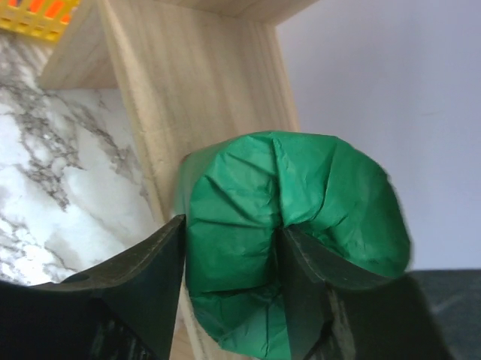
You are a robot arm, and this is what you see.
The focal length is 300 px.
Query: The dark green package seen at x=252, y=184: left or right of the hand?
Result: Right.
